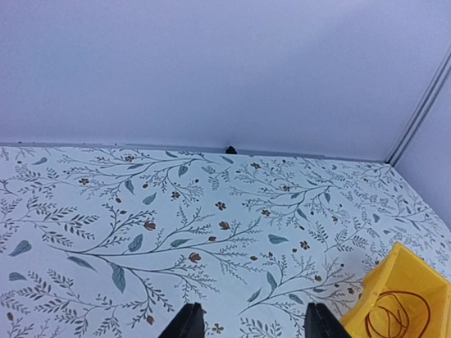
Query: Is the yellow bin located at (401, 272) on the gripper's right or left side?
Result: right
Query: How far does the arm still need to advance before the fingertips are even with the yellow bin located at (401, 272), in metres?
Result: 0.20
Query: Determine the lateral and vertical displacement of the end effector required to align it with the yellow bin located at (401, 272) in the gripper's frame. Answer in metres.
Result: 0.22 to the right, 0.20 down
